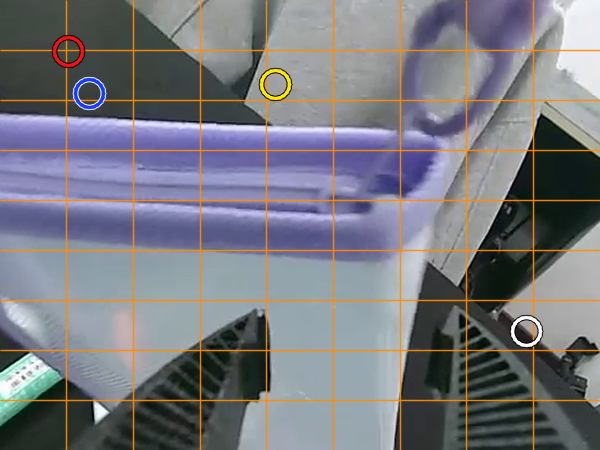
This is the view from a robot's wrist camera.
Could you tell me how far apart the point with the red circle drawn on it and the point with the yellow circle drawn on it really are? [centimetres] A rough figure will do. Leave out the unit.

28

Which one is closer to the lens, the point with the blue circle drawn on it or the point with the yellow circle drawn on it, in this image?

point with the blue circle drawn on it

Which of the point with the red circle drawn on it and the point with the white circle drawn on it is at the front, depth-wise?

point with the red circle drawn on it

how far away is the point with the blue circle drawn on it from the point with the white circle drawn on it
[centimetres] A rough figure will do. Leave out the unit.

177

